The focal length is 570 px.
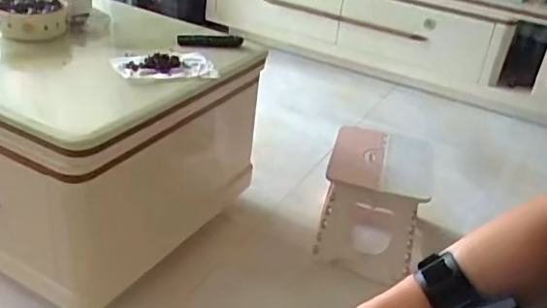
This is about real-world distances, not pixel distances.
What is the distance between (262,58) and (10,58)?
0.505m

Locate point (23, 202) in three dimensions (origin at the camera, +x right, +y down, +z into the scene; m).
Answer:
(-0.549, 0.108, 1.253)

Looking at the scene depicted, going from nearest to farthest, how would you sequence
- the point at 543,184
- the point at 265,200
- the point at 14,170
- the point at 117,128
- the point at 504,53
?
1. the point at 117,128
2. the point at 14,170
3. the point at 265,200
4. the point at 543,184
5. the point at 504,53

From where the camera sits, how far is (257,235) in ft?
4.437

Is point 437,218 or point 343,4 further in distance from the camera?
point 343,4

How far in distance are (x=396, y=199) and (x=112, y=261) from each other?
749mm

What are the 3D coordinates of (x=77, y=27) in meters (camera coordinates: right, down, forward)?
(-0.408, -0.263, 1.182)

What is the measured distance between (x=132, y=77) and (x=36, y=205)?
1.478 feet

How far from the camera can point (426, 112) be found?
179.7 centimetres

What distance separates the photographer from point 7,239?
1307mm

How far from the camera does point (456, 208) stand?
159.1cm

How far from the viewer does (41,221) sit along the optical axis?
1.316 m

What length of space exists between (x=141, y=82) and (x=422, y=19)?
3.801ft

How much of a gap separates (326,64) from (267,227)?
753 mm

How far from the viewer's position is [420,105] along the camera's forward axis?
6.075 feet

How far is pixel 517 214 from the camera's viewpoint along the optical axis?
465 mm

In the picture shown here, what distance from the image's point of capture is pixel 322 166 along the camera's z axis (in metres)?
1.582

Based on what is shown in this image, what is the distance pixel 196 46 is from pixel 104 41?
0.737 ft

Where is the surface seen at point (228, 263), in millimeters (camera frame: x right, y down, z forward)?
(-99, 243, 1255)

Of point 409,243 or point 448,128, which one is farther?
point 448,128

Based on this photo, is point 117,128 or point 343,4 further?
point 343,4

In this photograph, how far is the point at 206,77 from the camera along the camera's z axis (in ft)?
3.514

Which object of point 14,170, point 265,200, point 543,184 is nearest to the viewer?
point 14,170
